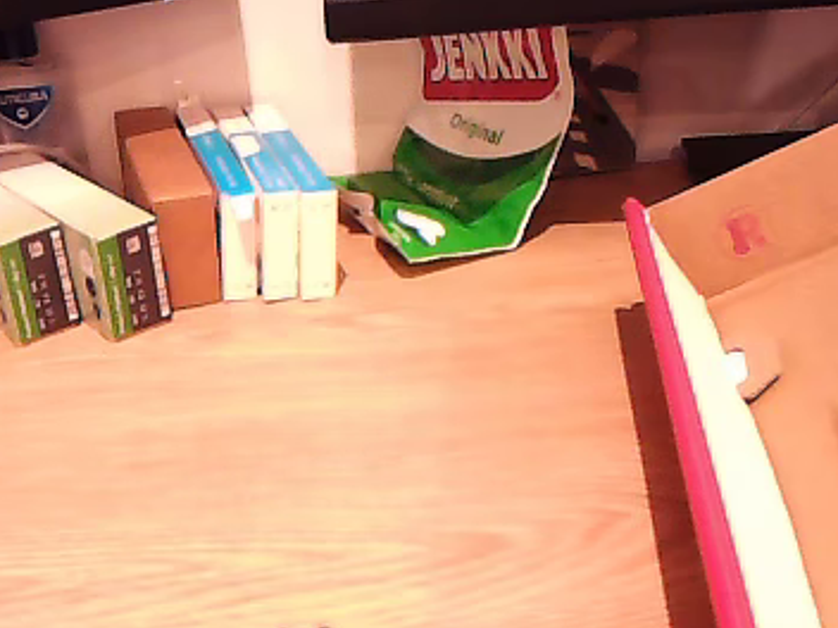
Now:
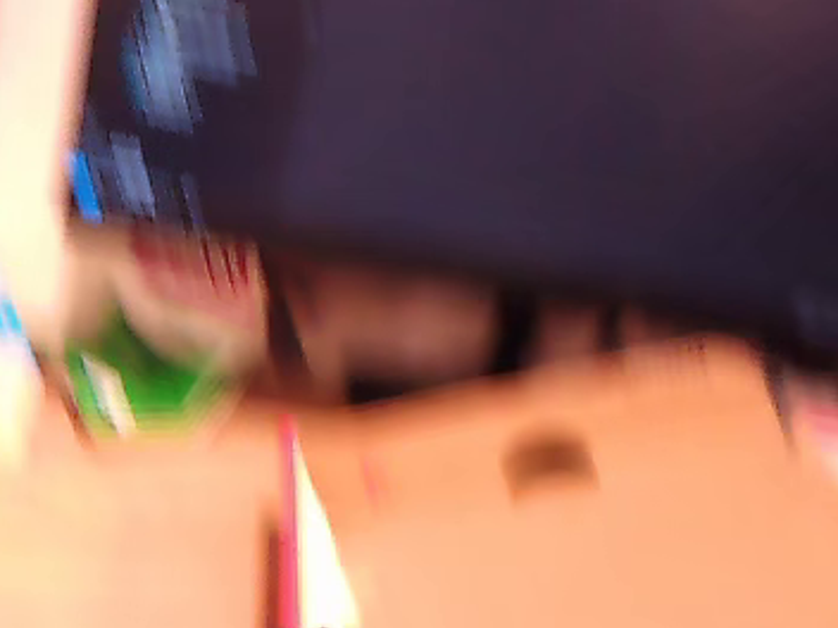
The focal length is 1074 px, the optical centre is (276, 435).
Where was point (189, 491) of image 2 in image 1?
[521, 301]
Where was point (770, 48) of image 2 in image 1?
out of view
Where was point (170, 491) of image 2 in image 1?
[500, 304]
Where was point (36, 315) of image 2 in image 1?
[333, 158]
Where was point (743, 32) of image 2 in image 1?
out of view
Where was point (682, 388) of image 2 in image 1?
out of view
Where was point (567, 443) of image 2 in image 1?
out of view
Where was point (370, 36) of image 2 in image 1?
out of view
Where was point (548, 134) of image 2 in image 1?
out of view
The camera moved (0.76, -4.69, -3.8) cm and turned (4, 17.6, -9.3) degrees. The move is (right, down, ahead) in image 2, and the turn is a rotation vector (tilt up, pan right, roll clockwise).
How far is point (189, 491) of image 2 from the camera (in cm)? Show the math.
Same point in image 1: (521, 301)
Lens distortion: small
Corrected for the turn = (521, 301) rotated by (-4, -17.6, 9.3) degrees = (199, 393)
Parallax in y = 393 - 491 = -98 px
Pixels from centre = 393 - 435 = -42 px
Depth = (focal length * move down - pixels from centre * move ahead) / parallax = (1074 * (-4.69) - (-42) * (-3.8)) / (-98) = (-5037.06 - 159.6) / (-98) = -5196.66 / (-98) = 53.0 cm
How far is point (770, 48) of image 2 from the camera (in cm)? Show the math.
Same point in image 1: out of view, so can't triangulate
Estimated depth ~ 49.6 cm
